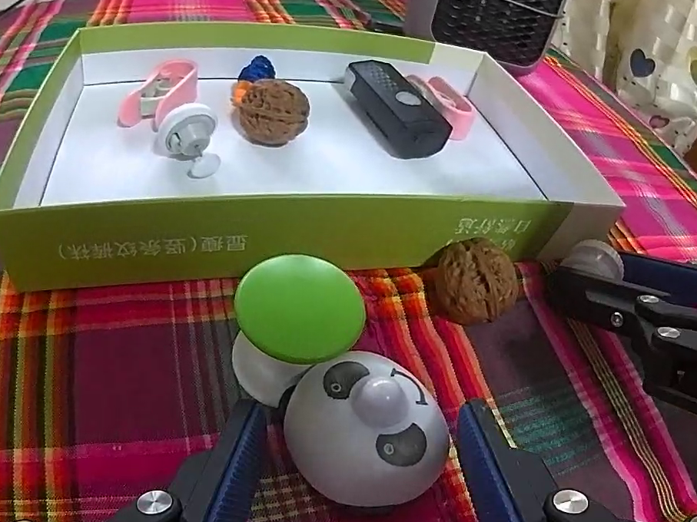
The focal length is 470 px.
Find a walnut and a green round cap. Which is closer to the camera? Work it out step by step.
Walnut: pixel (477, 279), depth ≈ 15.5 cm
Green round cap: pixel (298, 306), depth ≈ 11.8 cm
Compare the depths: 11.8 < 15.5
Closer to the camera: green round cap
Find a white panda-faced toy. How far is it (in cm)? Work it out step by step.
Location: (366, 434)
Edges: (306, 478), (422, 386)
Size in the image = sqrt((422 - 306)^2 + (478 - 386)^2) = 148 px
Physical size ≈ 3.8 cm
Distance from the camera = focal length * physical size / size in the image = 470 * 3.8 / 148 = 12.1 cm
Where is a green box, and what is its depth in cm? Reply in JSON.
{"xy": [178, 237], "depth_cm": 13.1}
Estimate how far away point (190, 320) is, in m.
0.141
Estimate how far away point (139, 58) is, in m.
0.207
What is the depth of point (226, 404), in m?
0.128
